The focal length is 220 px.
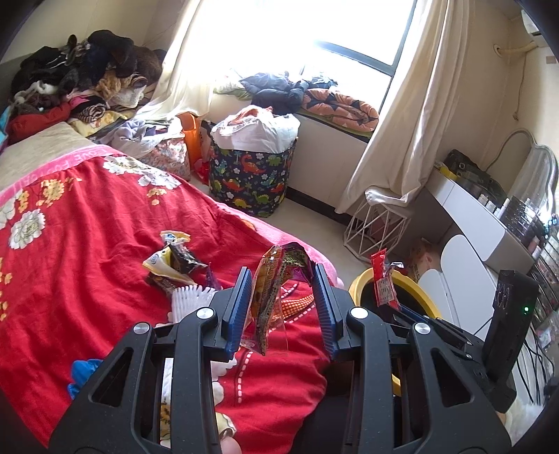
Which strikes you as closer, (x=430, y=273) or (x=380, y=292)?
(x=380, y=292)

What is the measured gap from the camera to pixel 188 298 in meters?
0.22

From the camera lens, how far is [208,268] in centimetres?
25.5

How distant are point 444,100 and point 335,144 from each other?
81.2 cm

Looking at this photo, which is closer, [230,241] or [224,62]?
[230,241]

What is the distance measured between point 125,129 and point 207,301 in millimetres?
1287

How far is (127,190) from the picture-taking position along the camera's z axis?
0.37 meters

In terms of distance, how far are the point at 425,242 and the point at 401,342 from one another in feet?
4.60

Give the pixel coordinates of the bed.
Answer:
(87, 227)

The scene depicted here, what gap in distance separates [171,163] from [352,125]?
119.6 cm

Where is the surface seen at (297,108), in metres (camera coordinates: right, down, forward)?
(0.121, -0.767, 1.299)

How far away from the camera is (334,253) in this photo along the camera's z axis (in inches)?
51.06

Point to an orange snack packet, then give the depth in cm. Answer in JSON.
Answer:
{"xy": [269, 297], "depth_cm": 10.8}

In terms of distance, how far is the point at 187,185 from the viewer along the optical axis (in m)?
0.44

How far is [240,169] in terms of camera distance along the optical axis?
1.16 m

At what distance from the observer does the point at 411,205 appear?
1147 millimetres

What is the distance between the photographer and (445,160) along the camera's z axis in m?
1.09

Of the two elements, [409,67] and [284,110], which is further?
[284,110]

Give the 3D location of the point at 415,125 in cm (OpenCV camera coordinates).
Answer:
(78.0, -55.7, 96.1)
